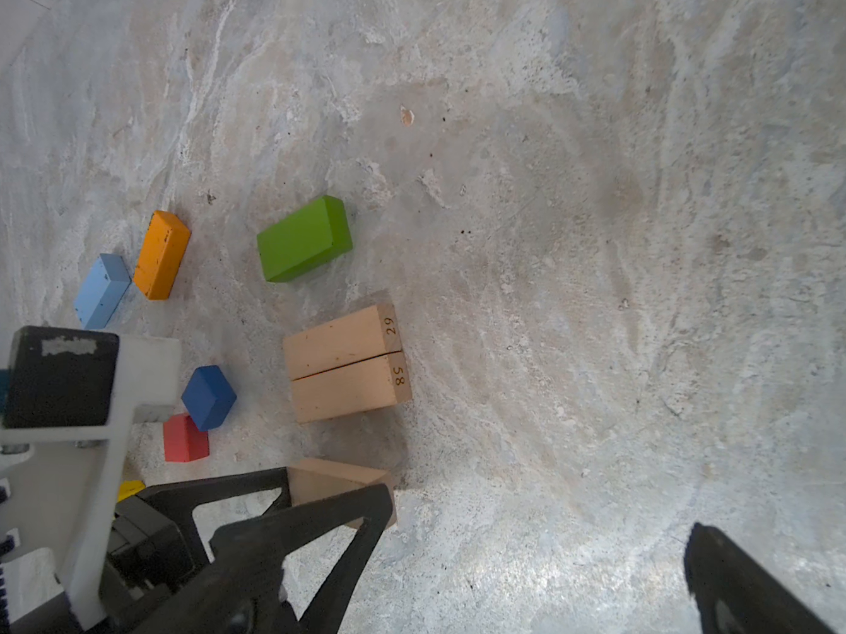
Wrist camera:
**Question:** If a horizontal line sweeps down the photo from its top edge, which would it touch first, the green brick at <302, 239> or the blue cube at <209, 397>?
**Answer:** The green brick

**Question:** Would at least one of these be false in the camera view: 'the red cube at <185, 438> is right of the gripper', 'the gripper is left of the red cube at <185, 438>'?
**Answer:** Yes

**Question:** Which sideways direction, right or left, would bring the gripper nearer to the red cube at <185, 438> as the camera sees it?
**Answer:** Left

**Question:** A caption banner slides in from one edge of the photo. From which edge, bottom or top, must it come to cover the green brick at <302, 239> before the blue cube at <209, 397>?
**Answer:** Top

